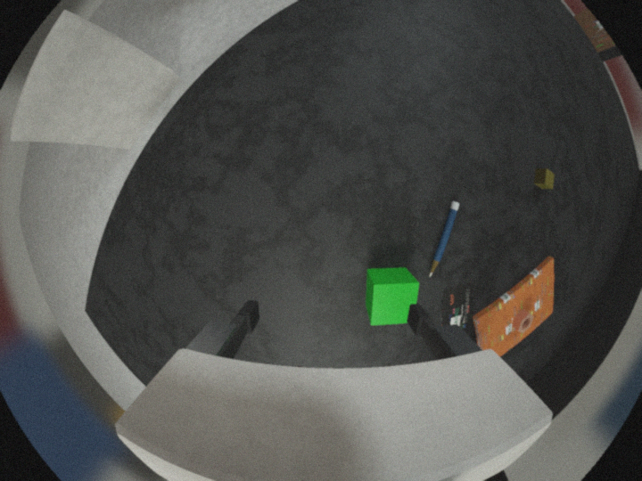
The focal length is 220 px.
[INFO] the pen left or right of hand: right
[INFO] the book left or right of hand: right
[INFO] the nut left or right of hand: right
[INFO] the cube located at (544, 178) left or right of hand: right
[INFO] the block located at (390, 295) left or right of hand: right
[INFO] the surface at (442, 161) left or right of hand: right
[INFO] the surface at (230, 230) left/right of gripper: left
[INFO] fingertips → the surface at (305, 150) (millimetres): 201
